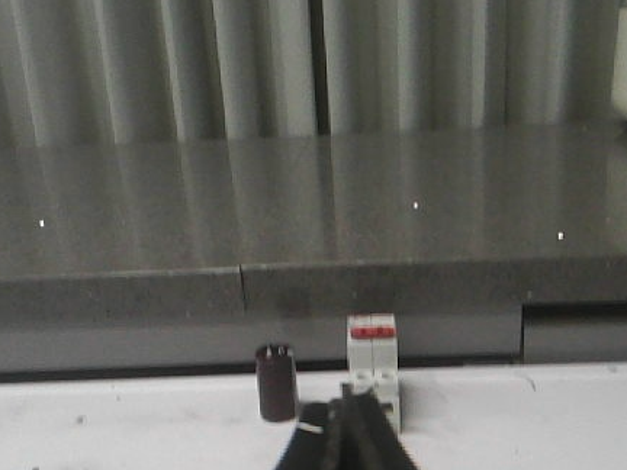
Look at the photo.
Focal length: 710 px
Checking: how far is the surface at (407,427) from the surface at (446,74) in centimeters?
82.1 centimeters

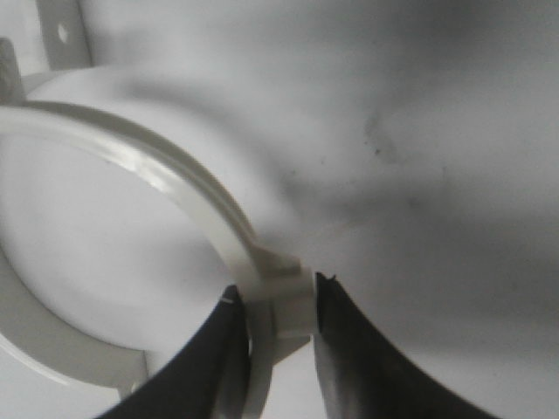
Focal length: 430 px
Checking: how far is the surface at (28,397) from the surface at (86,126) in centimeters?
16.4 centimeters

